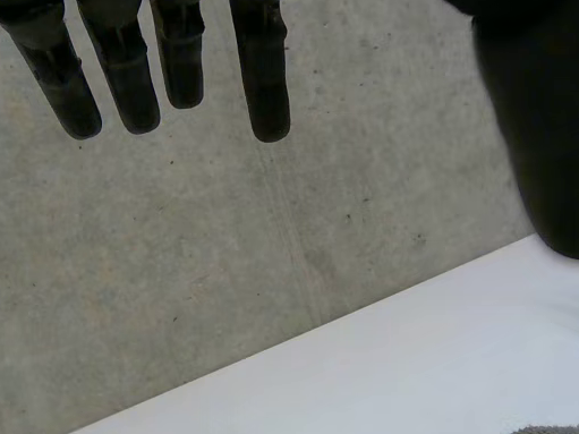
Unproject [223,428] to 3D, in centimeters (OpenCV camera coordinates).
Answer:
(-8.2, 26.5, 53.9)

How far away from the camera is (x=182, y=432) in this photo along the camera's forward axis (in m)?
0.552

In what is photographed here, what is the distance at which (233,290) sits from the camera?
670 millimetres

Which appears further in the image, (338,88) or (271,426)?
(338,88)

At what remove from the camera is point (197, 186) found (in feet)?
2.104

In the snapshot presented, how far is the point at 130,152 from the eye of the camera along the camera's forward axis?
23.96 inches

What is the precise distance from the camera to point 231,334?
67.4 cm

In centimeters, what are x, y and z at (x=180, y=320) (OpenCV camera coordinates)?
(-16.2, 15.4, 64.8)

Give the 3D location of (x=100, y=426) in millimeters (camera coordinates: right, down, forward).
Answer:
(-270, 299, 605)

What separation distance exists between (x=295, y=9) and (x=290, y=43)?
0.161 ft

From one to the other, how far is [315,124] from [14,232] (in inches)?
17.85

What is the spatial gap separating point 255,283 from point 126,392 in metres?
0.249

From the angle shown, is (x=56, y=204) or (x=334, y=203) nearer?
(x=56, y=204)

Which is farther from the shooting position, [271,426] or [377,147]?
[377,147]

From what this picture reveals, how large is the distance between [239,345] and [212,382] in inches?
2.77

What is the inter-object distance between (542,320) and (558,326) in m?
0.023

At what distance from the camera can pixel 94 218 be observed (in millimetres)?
600

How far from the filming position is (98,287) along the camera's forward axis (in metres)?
0.608

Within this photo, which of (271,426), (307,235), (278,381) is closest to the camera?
(271,426)

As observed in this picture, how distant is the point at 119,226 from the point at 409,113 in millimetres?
485

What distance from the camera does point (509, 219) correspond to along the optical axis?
820mm

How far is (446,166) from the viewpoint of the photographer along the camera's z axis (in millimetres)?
769

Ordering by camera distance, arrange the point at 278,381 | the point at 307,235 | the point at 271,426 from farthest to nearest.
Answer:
the point at 307,235 > the point at 278,381 > the point at 271,426
